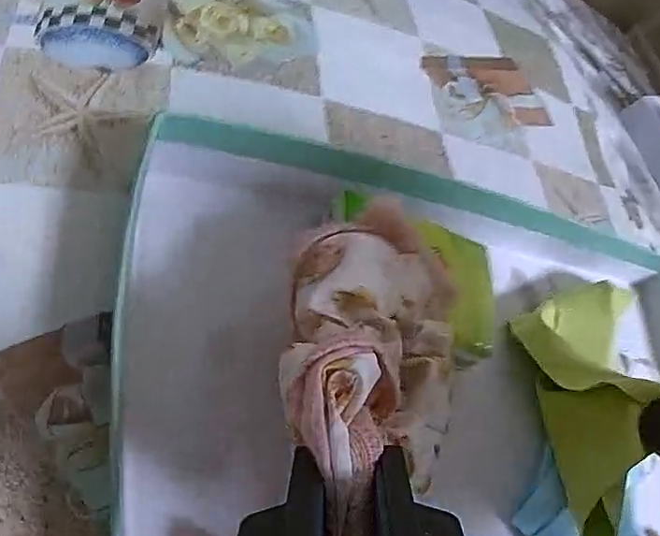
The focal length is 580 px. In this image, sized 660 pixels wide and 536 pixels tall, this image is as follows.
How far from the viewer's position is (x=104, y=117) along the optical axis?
0.615ft

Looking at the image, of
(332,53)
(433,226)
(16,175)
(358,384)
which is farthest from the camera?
(332,53)

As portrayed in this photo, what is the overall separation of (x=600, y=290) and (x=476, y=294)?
83 mm

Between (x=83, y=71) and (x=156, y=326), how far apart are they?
0.10 m

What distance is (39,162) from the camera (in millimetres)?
169

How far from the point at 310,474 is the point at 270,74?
180 millimetres

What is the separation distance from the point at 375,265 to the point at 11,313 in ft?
0.34

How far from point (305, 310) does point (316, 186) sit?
69mm

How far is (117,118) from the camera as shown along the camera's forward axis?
190 millimetres

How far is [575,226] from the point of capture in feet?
0.82

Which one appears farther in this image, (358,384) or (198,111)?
(198,111)

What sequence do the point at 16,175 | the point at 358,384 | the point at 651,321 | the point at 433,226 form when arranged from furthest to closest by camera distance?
the point at 651,321 → the point at 433,226 → the point at 16,175 → the point at 358,384

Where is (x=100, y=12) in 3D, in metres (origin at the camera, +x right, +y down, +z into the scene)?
(-0.094, -0.106, 0.206)

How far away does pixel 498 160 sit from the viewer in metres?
0.29

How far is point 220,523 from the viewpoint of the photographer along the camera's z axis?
148 millimetres

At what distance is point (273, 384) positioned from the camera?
17.5cm

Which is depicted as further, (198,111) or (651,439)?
(198,111)

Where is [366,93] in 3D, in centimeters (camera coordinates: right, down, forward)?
(1.7, -8.2, 25.9)

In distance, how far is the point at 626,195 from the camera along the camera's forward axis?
355 mm

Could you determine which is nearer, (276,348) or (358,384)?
(358,384)

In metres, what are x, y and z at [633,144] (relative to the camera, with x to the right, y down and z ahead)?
(0.238, -0.102, 0.401)

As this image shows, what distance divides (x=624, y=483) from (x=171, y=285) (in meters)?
0.17

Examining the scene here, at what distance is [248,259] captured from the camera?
18.8 centimetres
